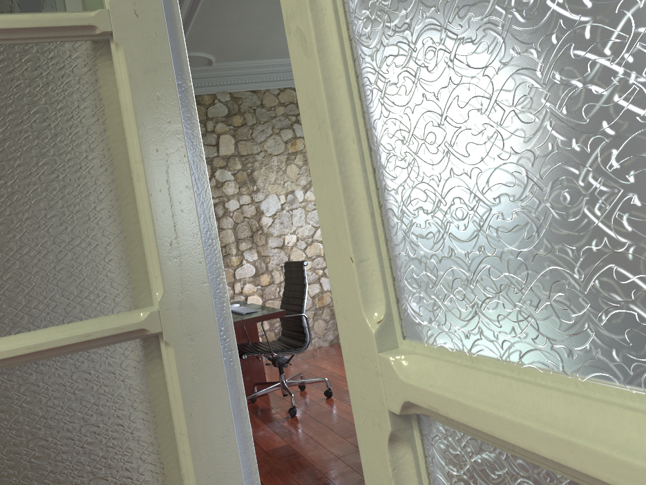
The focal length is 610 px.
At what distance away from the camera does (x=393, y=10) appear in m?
0.29

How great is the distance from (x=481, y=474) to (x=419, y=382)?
0.05 m

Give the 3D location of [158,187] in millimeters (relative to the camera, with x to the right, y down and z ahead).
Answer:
(-235, -78, 866)

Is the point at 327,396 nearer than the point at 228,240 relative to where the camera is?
Yes

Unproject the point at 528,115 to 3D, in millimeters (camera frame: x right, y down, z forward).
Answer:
(74, -46, 220)

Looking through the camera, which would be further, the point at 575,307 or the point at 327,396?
the point at 327,396

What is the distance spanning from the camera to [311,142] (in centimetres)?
38

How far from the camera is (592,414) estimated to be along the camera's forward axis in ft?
0.70

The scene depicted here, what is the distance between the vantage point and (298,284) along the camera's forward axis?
4.59 meters

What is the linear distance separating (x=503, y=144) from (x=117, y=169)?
2.38 feet

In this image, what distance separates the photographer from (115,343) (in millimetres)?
853

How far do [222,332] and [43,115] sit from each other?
0.40m

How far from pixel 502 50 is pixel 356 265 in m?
0.16

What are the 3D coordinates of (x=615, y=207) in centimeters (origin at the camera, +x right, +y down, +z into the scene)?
(9, -1, 19)

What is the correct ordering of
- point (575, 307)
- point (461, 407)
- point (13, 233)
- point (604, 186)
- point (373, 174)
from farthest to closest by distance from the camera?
point (13, 233) > point (373, 174) > point (461, 407) > point (575, 307) > point (604, 186)

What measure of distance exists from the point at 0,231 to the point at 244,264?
17.9 feet

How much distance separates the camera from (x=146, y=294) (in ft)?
2.86

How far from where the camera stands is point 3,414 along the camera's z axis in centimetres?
80

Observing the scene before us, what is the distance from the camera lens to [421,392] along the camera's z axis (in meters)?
0.30

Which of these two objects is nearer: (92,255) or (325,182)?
(325,182)

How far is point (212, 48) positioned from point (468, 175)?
18.1 feet

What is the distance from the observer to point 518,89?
0.73ft

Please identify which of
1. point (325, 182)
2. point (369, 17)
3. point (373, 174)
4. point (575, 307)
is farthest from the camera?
point (325, 182)
